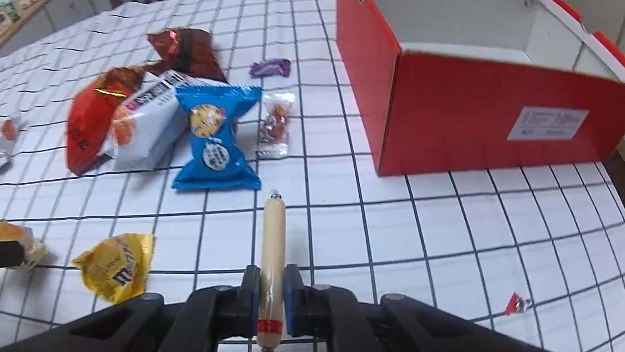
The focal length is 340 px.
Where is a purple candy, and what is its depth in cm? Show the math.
Location: (271, 67)
Endpoints: (249, 68), (291, 67)
Apparent size = sqrt((291 - 249)^2 + (68 - 67)^2) = 42 px
Physical size ≈ 4.2 cm
Depth = focal length * physical size / apparent size = 340 * 4.2 / 42 = 34.0 cm
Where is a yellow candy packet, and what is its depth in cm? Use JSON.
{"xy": [117, 265], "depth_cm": 19.0}
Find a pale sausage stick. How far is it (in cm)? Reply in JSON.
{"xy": [272, 256], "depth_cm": 13.8}
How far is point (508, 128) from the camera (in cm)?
18.8
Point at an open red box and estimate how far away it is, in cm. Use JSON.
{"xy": [474, 110], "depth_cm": 17.9}
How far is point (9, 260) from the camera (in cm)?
18.0
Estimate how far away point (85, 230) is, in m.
0.24
